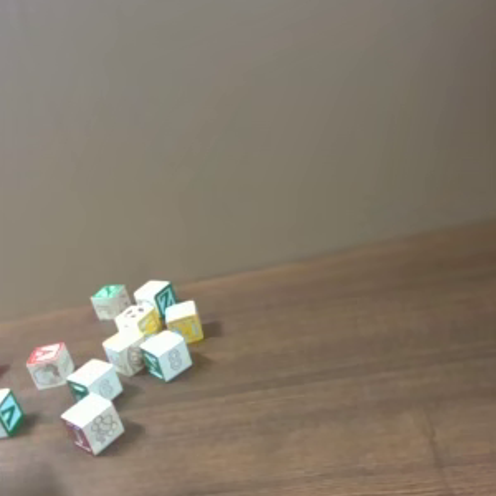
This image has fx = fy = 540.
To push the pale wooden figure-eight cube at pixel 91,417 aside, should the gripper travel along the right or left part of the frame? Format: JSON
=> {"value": "left"}
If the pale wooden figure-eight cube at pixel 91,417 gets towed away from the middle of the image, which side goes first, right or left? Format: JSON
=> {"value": "left"}
